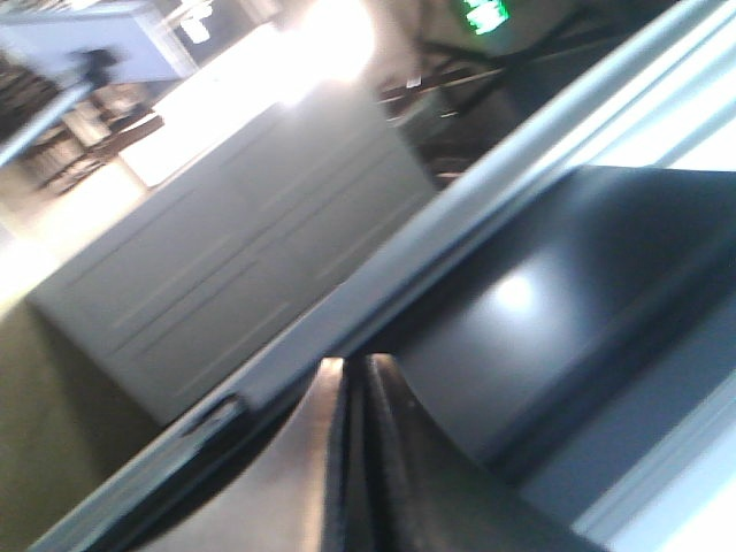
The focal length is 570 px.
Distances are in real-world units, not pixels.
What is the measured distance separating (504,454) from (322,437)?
72.6 centimetres

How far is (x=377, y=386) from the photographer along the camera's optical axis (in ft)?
0.362

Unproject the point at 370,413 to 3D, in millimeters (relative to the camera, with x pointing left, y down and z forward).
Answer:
(-4, 32, 115)

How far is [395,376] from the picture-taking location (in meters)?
0.104

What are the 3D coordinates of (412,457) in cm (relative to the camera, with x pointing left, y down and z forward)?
(-0.9, 3.0, 8.2)

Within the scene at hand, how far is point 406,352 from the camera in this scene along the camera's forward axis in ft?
3.449

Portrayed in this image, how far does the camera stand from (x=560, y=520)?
0.205 feet

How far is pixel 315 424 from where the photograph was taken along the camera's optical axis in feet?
0.289

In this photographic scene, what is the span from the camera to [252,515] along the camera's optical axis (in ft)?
0.215

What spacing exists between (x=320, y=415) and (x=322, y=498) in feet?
0.060

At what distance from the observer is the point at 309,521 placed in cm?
7.3

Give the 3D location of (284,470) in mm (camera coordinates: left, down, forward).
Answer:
(9, 30, 79)

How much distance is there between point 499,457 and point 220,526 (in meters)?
0.759

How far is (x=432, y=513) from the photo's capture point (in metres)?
0.064

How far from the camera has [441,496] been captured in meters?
0.069
